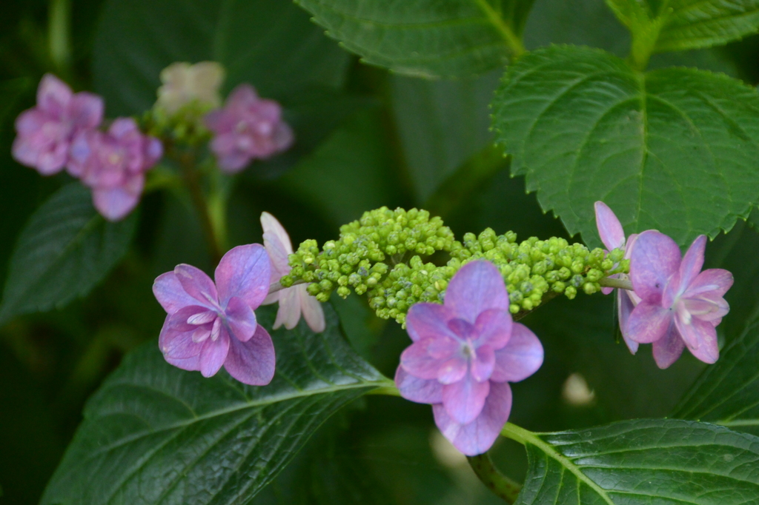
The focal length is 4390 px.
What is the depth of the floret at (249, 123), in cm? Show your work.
Edge pixels: (210, 142), (281, 110)
Real size ≈ 2.7 cm
Apparent size = sqrt((281 - 210)^2 + (142 - 110)^2) = 78 px
Depth = focal length * real size / apparent size = 4390 * 2.7 / 78 = 152.0 cm
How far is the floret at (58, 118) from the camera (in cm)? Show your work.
Edge pixels: (89, 93), (40, 172)
Real size ≈ 3.2 cm
Apparent size = sqrt((89 - 40)^2 + (172 - 93)^2) = 93 px
Depth = focal length * real size / apparent size = 4390 * 3.2 / 93 = 151.1 cm
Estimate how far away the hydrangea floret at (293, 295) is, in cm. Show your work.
Edge pixels: (264, 211), (318, 333)
Real size ≈ 4.1 cm
Apparent size = sqrt((318 - 264)^2 + (333 - 211)^2) = 133 px
Depth = focal length * real size / apparent size = 4390 * 4.1 / 133 = 135.3 cm
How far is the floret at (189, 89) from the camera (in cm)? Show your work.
Edge pixels: (158, 88), (219, 88)
Real size ≈ 2.1 cm
Apparent size = 219 - 158 = 61 px
Depth = focal length * real size / apparent size = 4390 * 2.1 / 61 = 151.1 cm
